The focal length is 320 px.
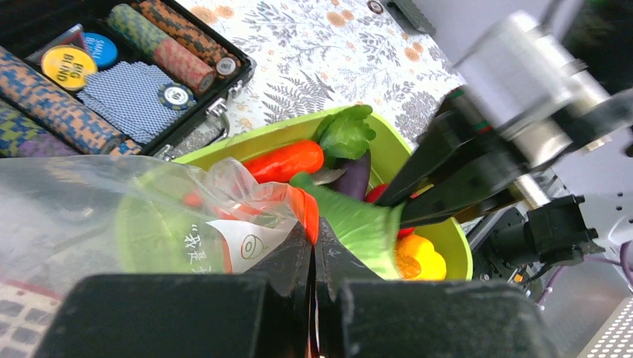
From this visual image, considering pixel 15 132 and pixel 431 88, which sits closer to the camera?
pixel 15 132

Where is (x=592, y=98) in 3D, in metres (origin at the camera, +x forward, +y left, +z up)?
(0.124, -0.107, 0.033)

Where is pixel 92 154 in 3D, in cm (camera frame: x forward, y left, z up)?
(31.6, 22.4, 2.8)

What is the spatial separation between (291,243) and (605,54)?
0.613 ft

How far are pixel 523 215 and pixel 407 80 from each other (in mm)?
338

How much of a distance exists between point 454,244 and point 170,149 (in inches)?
14.50

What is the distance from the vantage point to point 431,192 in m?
0.202

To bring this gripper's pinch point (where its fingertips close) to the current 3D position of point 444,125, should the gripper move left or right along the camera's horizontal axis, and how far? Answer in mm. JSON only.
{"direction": "right", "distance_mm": 73}

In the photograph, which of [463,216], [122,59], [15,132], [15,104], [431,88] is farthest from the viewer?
[431,88]

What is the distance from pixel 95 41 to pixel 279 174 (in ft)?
0.936

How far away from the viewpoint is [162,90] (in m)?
0.386

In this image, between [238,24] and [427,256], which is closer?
[427,256]

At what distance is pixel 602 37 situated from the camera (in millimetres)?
161

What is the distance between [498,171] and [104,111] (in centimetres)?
38.3

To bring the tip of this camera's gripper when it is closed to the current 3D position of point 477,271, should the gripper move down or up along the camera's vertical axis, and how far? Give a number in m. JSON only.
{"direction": "down", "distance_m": 0.120}

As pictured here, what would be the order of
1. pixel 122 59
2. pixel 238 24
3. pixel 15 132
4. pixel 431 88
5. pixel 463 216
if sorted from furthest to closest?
pixel 431 88 → pixel 238 24 → pixel 122 59 → pixel 15 132 → pixel 463 216

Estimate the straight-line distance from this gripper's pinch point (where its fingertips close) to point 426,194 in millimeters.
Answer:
92

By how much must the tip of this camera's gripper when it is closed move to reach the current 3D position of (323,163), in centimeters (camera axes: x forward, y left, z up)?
(27.8, -0.9, 4.4)

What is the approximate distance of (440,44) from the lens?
78.6 centimetres

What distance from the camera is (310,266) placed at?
9.3cm

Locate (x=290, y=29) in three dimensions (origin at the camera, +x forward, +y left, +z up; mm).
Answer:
(571, 49, 274)

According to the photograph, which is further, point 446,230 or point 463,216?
point 446,230

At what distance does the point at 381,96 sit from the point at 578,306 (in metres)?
0.512

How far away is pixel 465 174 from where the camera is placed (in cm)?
17.9

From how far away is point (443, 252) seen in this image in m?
0.426

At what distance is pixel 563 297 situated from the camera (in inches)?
21.88

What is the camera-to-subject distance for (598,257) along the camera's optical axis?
0.643m
